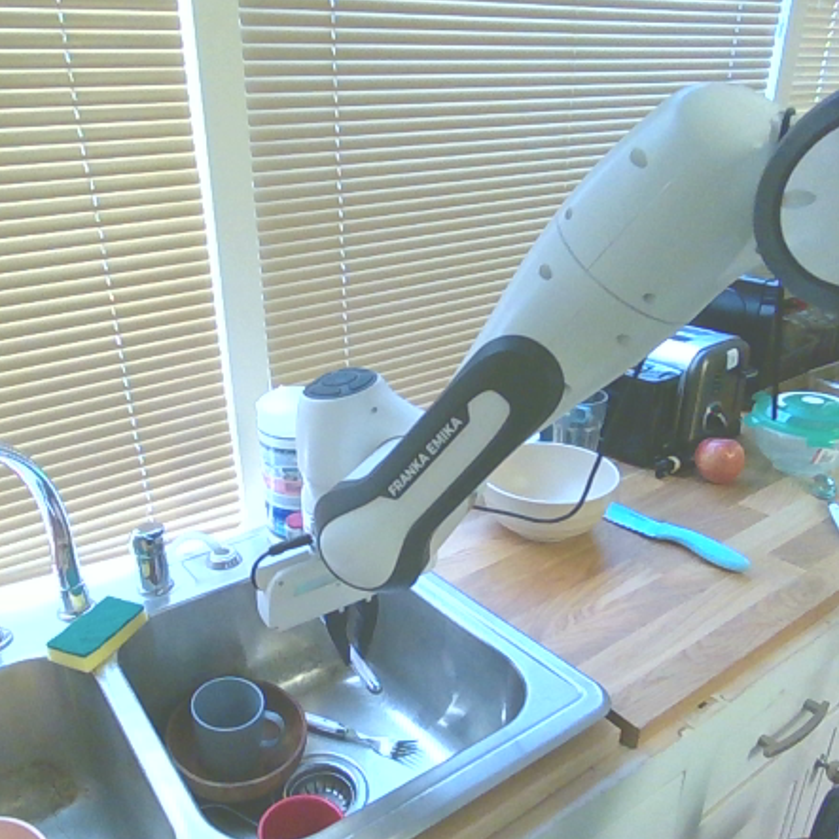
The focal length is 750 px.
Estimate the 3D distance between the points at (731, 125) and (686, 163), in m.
0.026
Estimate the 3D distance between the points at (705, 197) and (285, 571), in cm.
47.4
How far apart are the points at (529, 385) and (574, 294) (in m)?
0.061
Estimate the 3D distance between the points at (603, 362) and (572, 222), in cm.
8.8
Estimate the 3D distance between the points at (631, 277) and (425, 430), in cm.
16.0
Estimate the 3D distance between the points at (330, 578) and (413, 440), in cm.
27.8
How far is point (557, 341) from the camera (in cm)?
46.6
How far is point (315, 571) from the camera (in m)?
0.738
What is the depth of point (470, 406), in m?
0.491
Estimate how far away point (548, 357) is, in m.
0.465
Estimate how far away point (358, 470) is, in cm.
60.2
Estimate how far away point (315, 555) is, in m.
0.733
